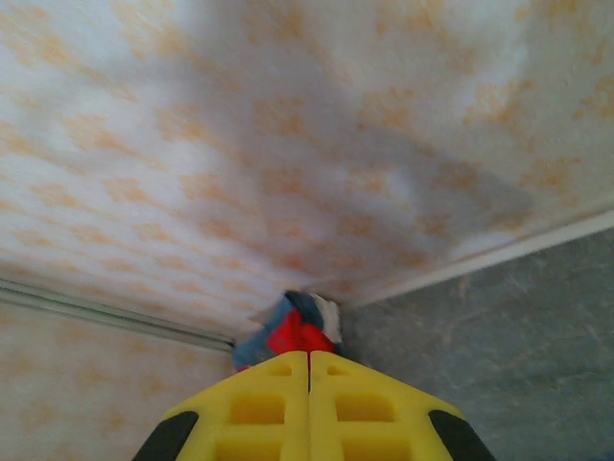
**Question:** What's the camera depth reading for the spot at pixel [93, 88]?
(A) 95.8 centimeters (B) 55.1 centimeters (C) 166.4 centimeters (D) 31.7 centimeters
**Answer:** D

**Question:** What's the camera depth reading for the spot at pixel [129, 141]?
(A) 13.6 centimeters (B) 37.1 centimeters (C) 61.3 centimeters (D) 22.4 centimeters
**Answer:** B

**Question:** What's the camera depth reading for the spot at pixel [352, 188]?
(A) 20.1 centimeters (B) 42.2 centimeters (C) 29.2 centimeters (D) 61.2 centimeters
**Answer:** B

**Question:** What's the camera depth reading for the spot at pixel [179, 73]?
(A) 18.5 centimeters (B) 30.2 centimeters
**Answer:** B

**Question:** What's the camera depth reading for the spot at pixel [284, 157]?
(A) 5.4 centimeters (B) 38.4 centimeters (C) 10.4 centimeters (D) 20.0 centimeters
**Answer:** B

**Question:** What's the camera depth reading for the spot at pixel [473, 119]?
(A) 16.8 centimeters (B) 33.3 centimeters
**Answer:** B

